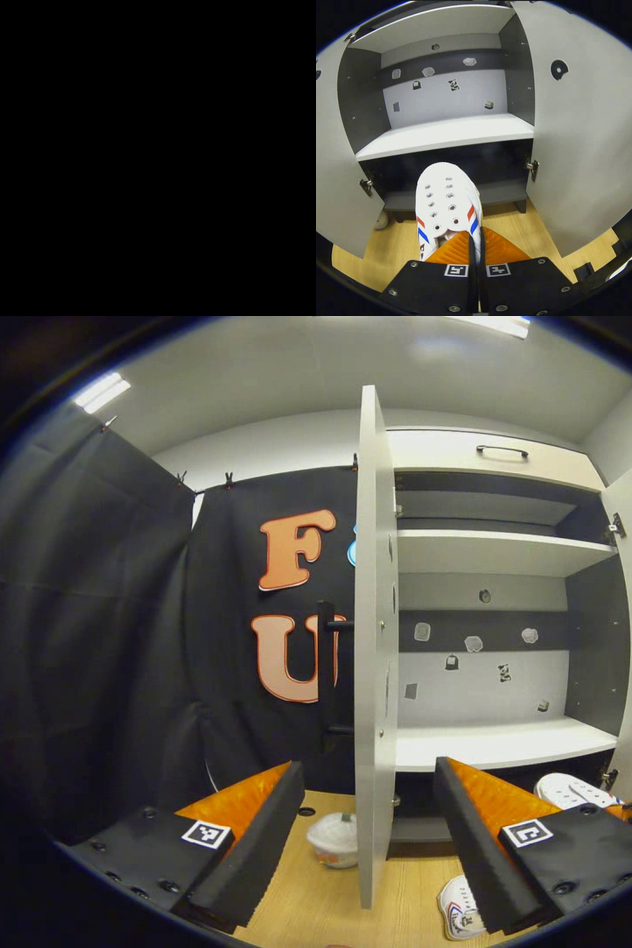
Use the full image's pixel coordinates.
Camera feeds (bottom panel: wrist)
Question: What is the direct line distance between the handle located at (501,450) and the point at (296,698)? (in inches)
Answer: ~40.2 inches

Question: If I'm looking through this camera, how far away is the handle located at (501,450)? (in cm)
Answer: ~40.1 centimetres

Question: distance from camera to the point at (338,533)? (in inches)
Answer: ~35.4 inches

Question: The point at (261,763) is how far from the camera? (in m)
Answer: ~0.972 metres

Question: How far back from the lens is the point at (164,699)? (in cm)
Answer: ~89.1 centimetres

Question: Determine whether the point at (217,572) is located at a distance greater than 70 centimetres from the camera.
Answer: yes

